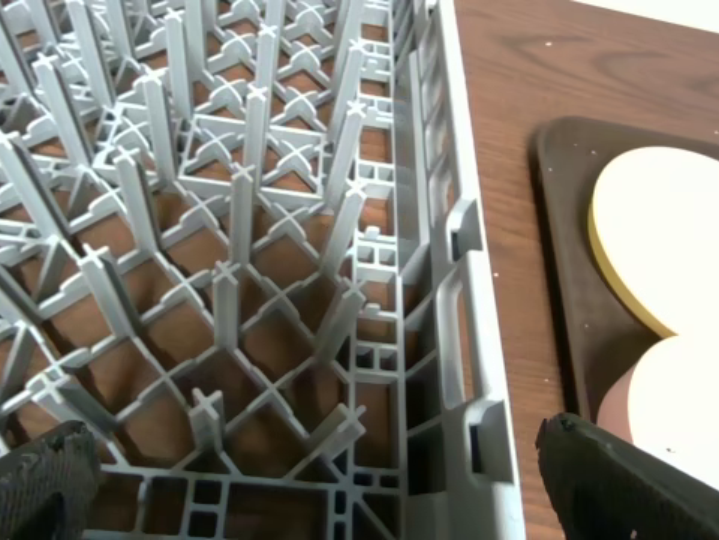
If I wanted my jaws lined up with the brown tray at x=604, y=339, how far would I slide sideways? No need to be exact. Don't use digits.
Seven inches right.
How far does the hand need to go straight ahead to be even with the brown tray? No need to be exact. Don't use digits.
Eight inches.
